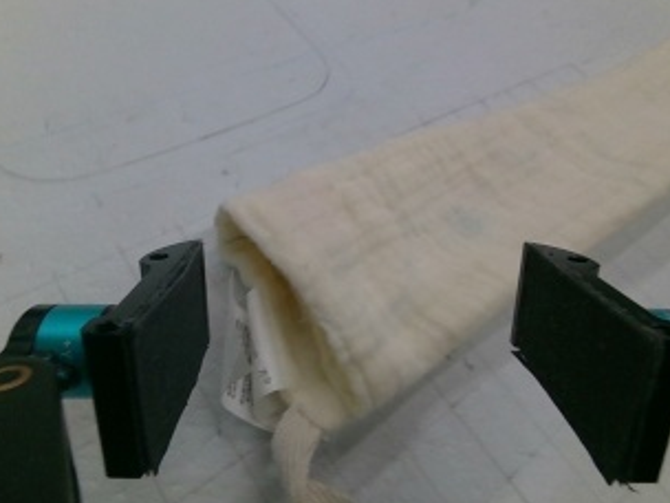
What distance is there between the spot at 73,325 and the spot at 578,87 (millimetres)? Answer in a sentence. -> Measured point to point, the spot at 73,325 and the spot at 578,87 are 232 millimetres apart.
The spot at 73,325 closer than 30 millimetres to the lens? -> nope
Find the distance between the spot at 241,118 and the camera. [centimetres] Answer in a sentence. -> From where the picture was taken, the spot at 241,118 is about 18.9 centimetres away.
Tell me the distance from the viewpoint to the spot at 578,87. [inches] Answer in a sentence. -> The spot at 578,87 sits 8.8 inches from the camera.
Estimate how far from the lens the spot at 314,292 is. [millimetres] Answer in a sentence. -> From the lens, the spot at 314,292 is about 124 millimetres away.
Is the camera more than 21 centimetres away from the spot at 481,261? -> nope
